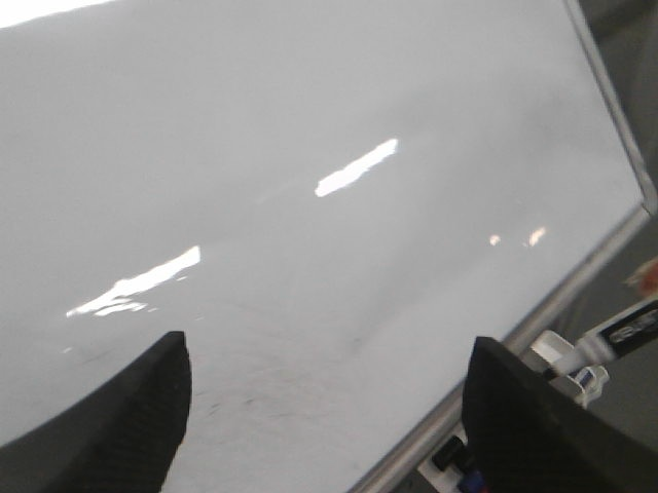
checking depth order, the surface at (499, 428) or the surface at (49, 162) nearer the camera?
a: the surface at (49, 162)
b: the surface at (499, 428)
b
Which is the more faraway one, the surface at (168, 345) or the surface at (39, 249)?
a: the surface at (39, 249)
b: the surface at (168, 345)
a
Please tell me the depth of the surface at (438, 187) as seen from the camera.
a: 64.4 cm
b: 10.9 cm
c: 19.7 cm
d: 35.7 cm
d
Quick check: how far is the surface at (405, 351) from the surface at (90, 221)?
a: 20.5 cm
b: 36.6 cm
a
